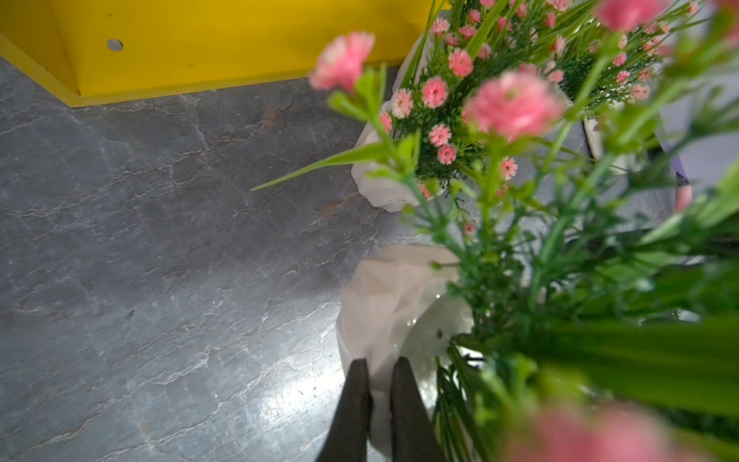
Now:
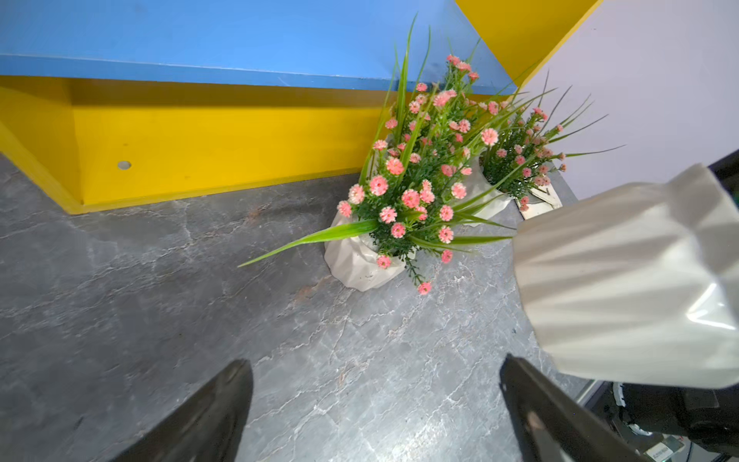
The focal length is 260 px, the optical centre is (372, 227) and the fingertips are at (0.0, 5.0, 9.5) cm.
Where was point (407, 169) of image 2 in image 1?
[473, 69]
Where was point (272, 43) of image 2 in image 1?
out of view
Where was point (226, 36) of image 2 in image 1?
out of view
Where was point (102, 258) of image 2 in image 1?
[116, 160]
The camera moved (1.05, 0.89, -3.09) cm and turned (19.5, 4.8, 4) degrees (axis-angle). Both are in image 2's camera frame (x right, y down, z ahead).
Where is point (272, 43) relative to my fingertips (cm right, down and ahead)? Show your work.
Match in image 1: out of view, so can't triangulate
Depth ≈ 20.8 cm
Right of the camera ≈ -8.0 cm
Down from the camera ≈ -13.8 cm
From the fingertips = (right, down, depth) - fingertips = (-8.0, -13.8, 20.8) - (0.0, 5.0, 9.5) = (-8.0, -18.8, 11.3) cm
Would the fingertips close on that exact spot? no
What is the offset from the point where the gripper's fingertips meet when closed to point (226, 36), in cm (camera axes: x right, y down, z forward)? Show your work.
Match in image 1: out of view, so can't triangulate
Depth ≈ 19.2 cm
Right of the camera ≈ -10.8 cm
Down from the camera ≈ -13.2 cm
From the fingertips = (right, down, depth) - fingertips = (-10.8, -13.2, 19.2) - (0.0, 5.0, 9.5) = (-10.8, -18.2, 9.7) cm
Would the fingertips close on that exact spot? no
